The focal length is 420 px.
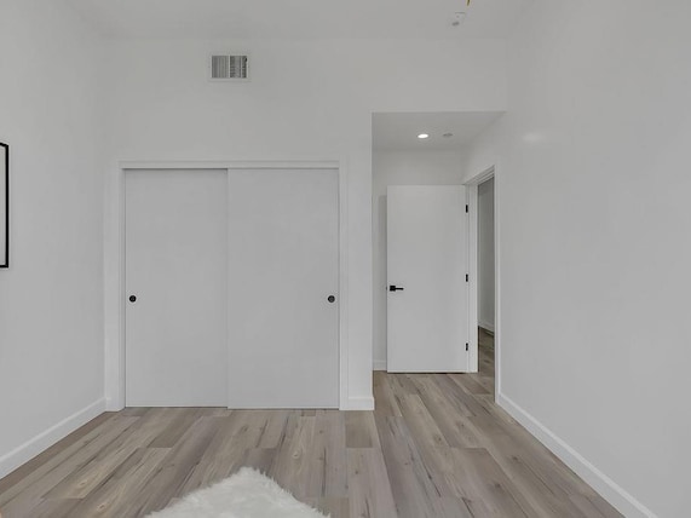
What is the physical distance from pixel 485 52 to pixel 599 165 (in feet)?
5.58

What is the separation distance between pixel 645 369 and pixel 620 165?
0.95 metres

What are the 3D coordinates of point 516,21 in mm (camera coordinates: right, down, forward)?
(1274, -1778, 3158)

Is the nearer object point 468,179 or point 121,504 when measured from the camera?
point 121,504

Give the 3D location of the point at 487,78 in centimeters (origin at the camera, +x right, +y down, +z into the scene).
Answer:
(114, -146, 339)

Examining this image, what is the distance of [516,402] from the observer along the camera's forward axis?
321 centimetres

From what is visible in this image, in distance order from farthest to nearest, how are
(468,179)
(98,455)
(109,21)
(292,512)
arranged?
(468,179)
(109,21)
(98,455)
(292,512)

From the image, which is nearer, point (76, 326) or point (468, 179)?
point (76, 326)

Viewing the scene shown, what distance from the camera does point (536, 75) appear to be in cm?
289

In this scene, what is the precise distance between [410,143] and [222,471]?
336 cm

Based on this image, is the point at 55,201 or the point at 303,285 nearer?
the point at 55,201

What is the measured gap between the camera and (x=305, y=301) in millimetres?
3382

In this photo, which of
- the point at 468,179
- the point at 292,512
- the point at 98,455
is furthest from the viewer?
the point at 468,179

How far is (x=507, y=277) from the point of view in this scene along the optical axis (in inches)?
132

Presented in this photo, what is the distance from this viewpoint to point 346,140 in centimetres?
337

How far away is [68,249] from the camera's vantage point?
2.88 meters

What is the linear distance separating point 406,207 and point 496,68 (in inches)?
61.5

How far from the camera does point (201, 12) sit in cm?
300

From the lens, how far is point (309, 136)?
11.0 ft

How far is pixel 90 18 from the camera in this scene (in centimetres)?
307

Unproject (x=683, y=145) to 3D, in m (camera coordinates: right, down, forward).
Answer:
(1.33, -0.45, 1.68)

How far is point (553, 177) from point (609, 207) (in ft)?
1.97

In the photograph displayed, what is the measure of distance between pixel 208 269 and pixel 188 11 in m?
1.91
